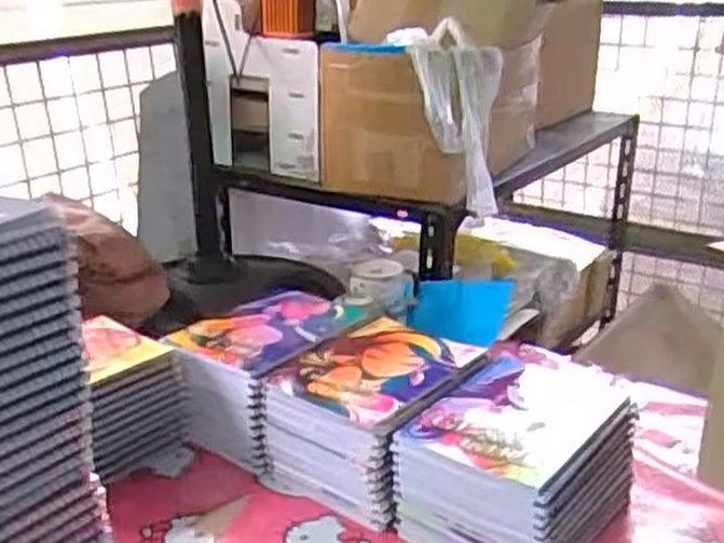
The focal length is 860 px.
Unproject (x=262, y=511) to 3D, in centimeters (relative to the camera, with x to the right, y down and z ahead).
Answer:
(-9.9, 24.0, 85.1)

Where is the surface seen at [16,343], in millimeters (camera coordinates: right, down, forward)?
(-220, 46, 552)

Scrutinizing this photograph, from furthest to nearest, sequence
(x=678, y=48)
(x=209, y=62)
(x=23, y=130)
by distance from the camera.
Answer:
(x=678, y=48) → (x=209, y=62) → (x=23, y=130)

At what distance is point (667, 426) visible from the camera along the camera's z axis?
38.82 inches

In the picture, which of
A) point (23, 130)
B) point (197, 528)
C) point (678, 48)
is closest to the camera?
point (197, 528)

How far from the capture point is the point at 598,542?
31.07 inches

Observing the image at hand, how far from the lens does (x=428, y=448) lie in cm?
76.5

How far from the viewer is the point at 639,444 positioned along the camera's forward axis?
923 millimetres

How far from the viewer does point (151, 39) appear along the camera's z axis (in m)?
1.409

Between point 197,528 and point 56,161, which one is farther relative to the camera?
point 56,161

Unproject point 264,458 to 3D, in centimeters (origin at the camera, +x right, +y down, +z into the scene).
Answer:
(-10.3, 19.8, 90.5)

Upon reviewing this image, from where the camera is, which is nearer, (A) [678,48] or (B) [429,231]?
(B) [429,231]

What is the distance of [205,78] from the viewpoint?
1442 millimetres

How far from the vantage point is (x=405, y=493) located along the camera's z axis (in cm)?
79.4

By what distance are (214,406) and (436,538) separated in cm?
29.3

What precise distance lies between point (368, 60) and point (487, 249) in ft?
1.777

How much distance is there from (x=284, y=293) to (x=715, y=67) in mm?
1121

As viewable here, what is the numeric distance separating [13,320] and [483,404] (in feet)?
1.472

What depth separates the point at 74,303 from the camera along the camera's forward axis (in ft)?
1.892

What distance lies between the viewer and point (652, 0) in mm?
1854

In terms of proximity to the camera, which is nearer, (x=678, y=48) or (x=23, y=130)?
(x=23, y=130)

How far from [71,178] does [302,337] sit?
0.574 m

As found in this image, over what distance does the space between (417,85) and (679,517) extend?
646 mm
